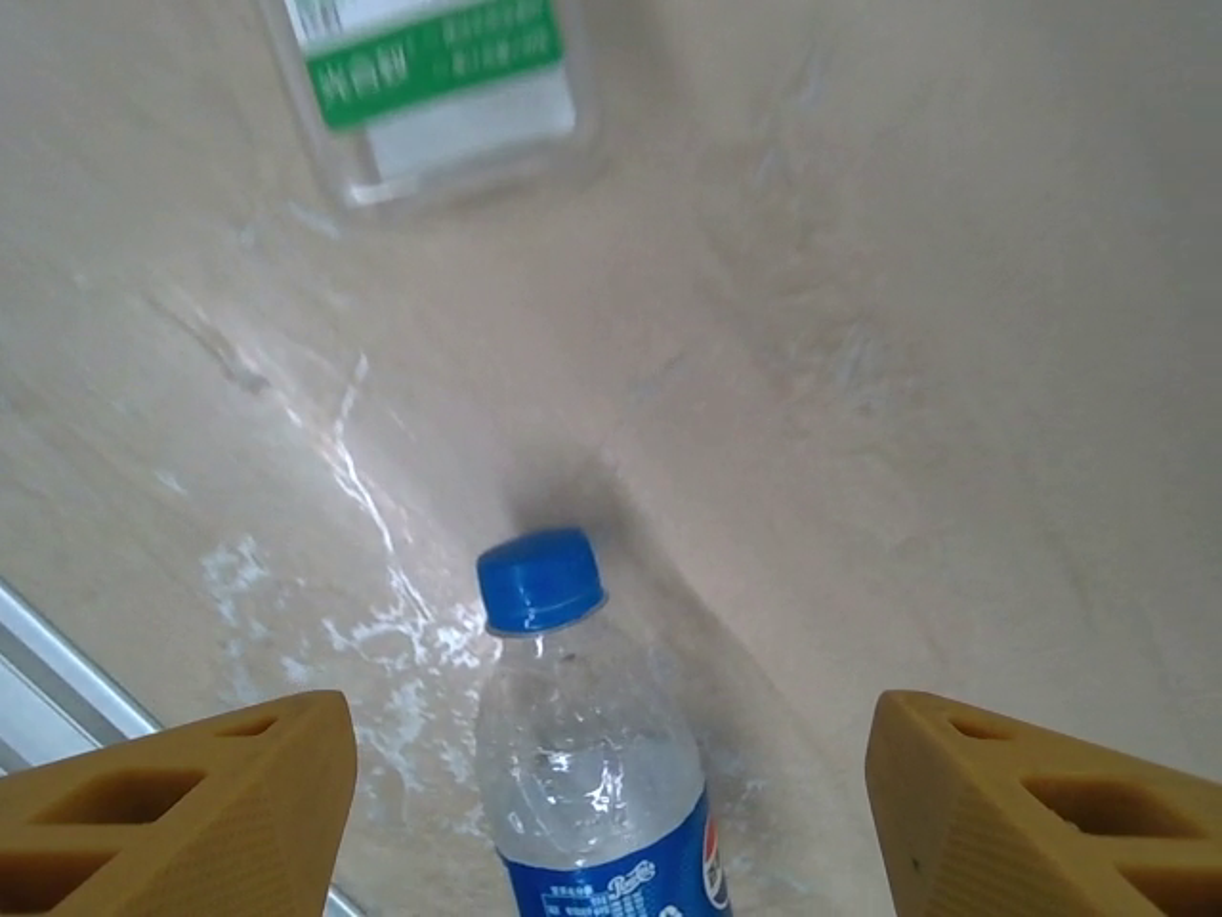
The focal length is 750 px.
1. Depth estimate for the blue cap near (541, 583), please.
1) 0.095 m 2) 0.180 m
2) 0.180 m
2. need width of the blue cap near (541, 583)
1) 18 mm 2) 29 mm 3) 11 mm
2) 29 mm
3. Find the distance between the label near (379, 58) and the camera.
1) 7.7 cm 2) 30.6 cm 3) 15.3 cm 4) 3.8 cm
3) 15.3 cm
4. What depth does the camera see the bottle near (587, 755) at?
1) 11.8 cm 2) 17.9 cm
2) 17.9 cm
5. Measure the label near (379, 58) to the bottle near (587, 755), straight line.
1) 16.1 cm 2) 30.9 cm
1) 16.1 cm
